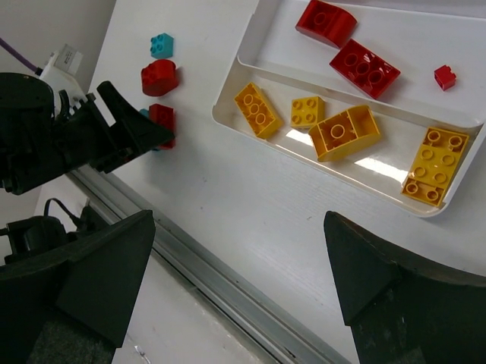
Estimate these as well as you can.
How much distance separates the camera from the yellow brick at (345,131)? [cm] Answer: ~27.4 cm
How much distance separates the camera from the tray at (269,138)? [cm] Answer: ~36.4 cm
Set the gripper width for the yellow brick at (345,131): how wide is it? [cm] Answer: ~4.1 cm
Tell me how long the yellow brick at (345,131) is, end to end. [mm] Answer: ~60 mm
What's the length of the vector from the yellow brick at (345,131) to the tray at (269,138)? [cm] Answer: ~11.0 cm
